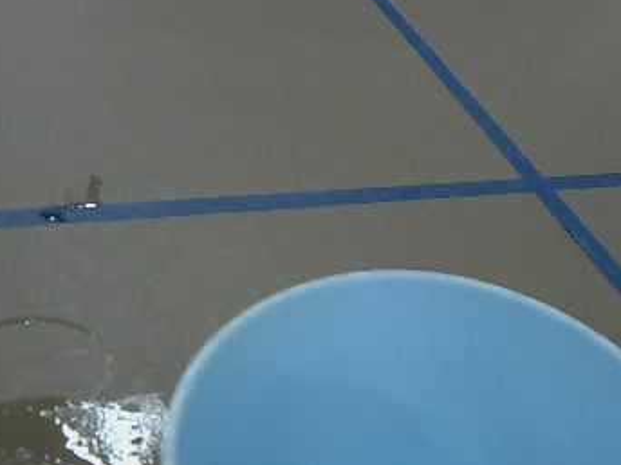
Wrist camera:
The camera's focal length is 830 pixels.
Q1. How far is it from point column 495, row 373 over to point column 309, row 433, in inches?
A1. Roughly 1.4 inches

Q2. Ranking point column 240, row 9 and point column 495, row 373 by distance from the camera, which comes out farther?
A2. Point column 240, row 9

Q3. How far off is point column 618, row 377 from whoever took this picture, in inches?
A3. Roughly 5.1 inches

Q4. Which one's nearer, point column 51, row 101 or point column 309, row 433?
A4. Point column 309, row 433

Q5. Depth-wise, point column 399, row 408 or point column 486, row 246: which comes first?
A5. Point column 399, row 408

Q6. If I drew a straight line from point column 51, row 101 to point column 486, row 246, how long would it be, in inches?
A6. Roughly 7.3 inches

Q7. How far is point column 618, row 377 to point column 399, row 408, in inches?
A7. Roughly 1.7 inches

